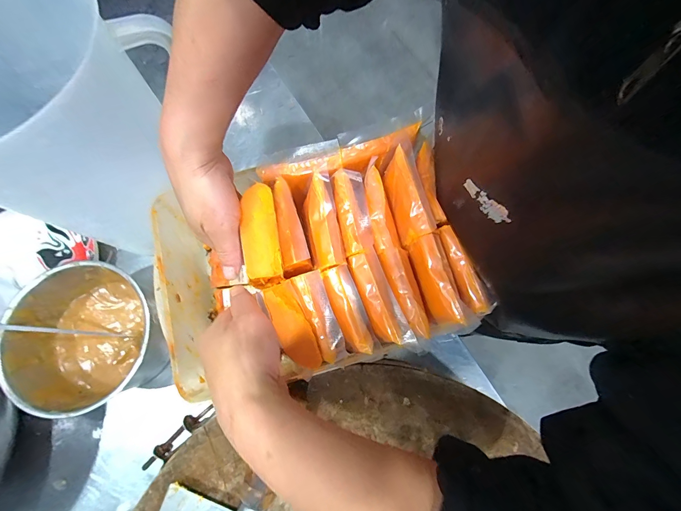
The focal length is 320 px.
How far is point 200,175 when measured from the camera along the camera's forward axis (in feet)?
0.823

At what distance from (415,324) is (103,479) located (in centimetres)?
40.9

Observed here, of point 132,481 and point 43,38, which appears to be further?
point 132,481

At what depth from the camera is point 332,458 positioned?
168mm

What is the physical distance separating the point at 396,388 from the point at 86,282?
376 millimetres

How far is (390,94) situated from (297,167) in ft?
4.630

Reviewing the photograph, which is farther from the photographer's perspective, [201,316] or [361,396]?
[201,316]

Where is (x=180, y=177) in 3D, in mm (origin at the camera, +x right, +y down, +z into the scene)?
(-123, -60, 248)

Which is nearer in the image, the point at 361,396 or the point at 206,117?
the point at 206,117

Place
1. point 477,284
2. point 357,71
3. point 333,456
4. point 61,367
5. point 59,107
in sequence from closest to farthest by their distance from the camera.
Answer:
point 333,456 < point 59,107 < point 477,284 < point 61,367 < point 357,71

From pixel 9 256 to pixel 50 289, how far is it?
136 mm

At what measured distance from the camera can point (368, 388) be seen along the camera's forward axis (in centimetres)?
30.4

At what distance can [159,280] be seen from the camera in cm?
31.5

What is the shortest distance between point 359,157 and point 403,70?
141.1 cm

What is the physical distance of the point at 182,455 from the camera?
28.8cm

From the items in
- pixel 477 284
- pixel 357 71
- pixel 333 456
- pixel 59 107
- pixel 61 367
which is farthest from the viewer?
pixel 357 71

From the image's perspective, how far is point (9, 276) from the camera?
0.423 metres

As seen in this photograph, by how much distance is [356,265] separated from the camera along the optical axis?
0.301 meters

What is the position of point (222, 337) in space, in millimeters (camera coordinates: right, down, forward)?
(-83, 58, 226)

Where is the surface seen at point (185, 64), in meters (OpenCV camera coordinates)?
(-0.108, -0.134, 0.224)

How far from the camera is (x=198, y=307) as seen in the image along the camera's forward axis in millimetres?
374

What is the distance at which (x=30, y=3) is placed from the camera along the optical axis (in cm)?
27.8

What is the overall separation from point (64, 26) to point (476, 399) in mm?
532
